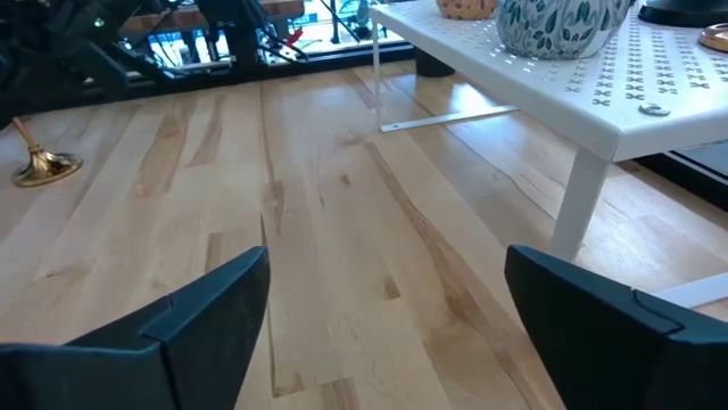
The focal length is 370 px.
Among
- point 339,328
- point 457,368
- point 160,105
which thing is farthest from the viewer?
point 160,105

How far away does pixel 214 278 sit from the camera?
3.30 inches

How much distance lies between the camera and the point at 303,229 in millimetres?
304

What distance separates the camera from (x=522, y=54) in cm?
19.8

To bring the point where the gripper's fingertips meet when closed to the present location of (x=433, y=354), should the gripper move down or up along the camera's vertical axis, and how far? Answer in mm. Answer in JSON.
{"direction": "down", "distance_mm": 65}

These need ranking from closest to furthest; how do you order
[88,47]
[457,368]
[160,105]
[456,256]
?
[457,368]
[456,256]
[88,47]
[160,105]

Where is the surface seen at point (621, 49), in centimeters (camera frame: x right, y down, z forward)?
(14.0, -8.4, 19.8)

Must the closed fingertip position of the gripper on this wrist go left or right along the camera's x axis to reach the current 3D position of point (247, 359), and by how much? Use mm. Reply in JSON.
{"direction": "left", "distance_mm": 38}

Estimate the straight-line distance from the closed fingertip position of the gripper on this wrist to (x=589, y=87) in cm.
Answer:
12.0

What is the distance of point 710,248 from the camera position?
0.260 metres

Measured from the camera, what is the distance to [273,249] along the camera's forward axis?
0.286 meters

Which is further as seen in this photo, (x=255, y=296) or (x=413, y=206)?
(x=413, y=206)

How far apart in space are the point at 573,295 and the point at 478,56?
16.2 centimetres

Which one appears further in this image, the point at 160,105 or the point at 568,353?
the point at 160,105

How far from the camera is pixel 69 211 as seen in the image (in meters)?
0.343

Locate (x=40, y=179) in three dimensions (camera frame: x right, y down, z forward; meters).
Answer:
(-0.338, -0.028, 0.387)

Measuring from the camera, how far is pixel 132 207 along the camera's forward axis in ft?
1.124

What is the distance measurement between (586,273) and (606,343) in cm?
1.9

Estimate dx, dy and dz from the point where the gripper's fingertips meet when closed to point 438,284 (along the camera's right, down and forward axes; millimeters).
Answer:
(41, 34, 141)

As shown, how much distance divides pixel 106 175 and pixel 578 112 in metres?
0.435

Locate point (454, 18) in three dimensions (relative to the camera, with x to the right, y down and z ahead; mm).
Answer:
(74, -148, 293)

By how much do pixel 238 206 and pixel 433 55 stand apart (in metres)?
0.208

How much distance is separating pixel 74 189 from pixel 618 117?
45.5 centimetres

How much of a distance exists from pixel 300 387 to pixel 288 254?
0.105 meters

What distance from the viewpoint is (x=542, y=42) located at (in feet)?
0.611

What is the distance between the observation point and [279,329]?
228mm

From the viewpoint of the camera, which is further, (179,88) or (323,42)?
(323,42)
